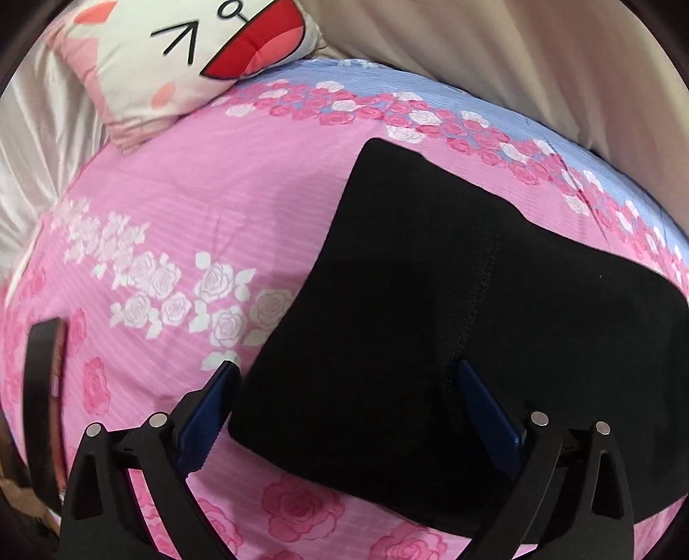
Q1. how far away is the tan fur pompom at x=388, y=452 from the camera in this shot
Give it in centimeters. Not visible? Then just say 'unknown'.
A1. unknown

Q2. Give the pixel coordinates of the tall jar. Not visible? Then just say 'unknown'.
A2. unknown

